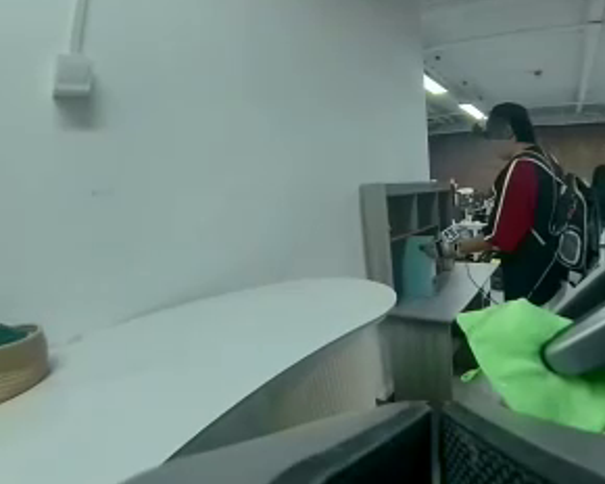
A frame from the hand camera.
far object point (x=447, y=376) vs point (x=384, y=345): Point (x=384, y=345)
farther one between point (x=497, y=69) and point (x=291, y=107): Point (x=497, y=69)
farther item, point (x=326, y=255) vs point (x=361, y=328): Point (x=326, y=255)
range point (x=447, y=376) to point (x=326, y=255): 0.86m
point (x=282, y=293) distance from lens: 0.90m
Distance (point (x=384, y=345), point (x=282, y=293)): 0.98m
